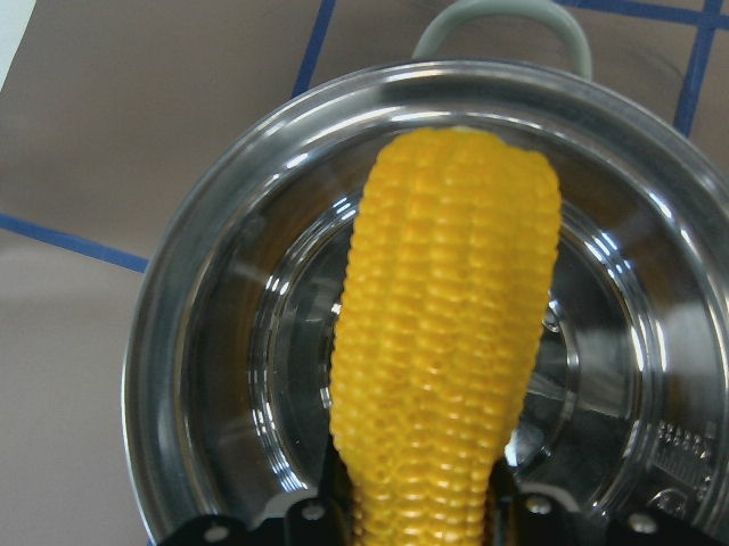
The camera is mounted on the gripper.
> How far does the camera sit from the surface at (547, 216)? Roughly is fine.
5 inches
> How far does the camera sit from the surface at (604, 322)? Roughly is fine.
10 inches
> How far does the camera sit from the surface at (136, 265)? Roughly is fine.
14 inches
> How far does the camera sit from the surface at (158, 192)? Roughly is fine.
14 inches
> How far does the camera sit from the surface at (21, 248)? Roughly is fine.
15 inches
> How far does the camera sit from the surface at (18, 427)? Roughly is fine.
14 inches
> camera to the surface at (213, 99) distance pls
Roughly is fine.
14 inches
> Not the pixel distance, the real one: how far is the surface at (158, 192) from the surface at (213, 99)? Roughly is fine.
3 inches
